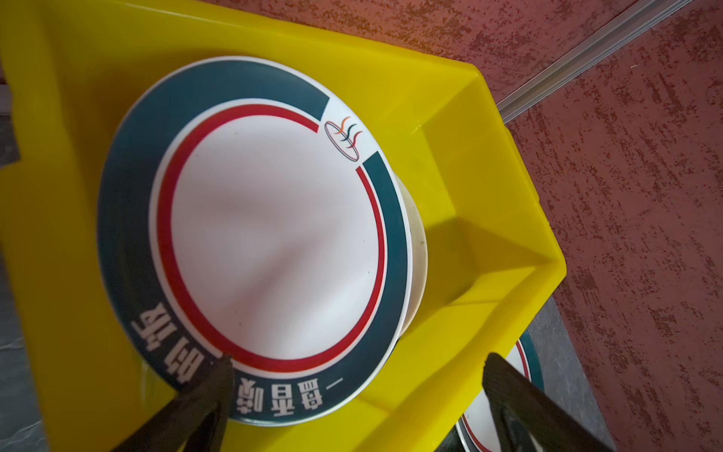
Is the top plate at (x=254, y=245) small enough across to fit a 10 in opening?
yes
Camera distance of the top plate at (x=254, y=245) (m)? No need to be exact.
0.14 m
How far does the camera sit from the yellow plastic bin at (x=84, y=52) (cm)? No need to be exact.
11 cm
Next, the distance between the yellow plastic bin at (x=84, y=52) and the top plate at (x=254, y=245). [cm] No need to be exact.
11 cm
